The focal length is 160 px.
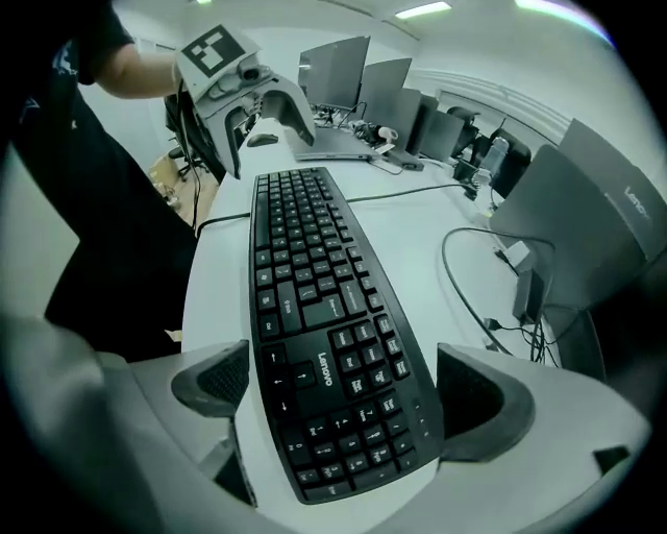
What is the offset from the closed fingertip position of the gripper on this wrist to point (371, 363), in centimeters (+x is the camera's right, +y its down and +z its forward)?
(3.7, 2.7, 1.0)

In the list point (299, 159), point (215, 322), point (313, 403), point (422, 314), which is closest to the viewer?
point (313, 403)

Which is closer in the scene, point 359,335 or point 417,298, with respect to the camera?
point 359,335

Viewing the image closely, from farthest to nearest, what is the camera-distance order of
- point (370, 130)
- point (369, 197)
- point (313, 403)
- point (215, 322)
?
point (370, 130) > point (369, 197) > point (215, 322) > point (313, 403)

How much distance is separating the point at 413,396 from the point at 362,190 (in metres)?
0.336

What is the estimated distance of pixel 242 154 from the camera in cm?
38.7

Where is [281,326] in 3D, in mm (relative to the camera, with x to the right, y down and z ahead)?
(-47, 54, 131)

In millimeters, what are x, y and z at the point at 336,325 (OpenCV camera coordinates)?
(1, 53, 135)

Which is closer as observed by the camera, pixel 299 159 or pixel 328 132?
pixel 299 159

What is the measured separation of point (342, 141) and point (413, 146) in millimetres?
269

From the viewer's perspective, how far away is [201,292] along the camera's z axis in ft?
0.500

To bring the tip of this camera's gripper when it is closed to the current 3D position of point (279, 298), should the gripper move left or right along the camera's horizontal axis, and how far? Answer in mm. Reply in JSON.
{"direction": "left", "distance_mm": 45}

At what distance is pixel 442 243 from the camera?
0.236 m

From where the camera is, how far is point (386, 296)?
153 millimetres

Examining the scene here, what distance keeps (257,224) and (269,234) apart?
0.98 inches

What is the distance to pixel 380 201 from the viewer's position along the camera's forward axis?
290 millimetres

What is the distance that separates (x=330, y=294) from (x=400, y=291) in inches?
3.57

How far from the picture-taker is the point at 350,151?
1.264 ft

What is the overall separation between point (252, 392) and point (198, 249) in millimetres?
198

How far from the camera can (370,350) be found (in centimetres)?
12.3

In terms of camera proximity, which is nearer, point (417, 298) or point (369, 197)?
point (417, 298)

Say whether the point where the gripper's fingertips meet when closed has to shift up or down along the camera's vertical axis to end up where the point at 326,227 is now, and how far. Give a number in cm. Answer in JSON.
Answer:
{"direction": "up", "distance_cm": 10.1}

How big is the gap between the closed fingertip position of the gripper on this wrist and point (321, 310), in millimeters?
36

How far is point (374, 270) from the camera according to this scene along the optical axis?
0.547 ft

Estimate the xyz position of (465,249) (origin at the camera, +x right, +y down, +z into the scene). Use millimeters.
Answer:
(244, -31, 245)

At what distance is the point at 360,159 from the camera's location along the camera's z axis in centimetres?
39.3

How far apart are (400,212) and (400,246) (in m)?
0.094
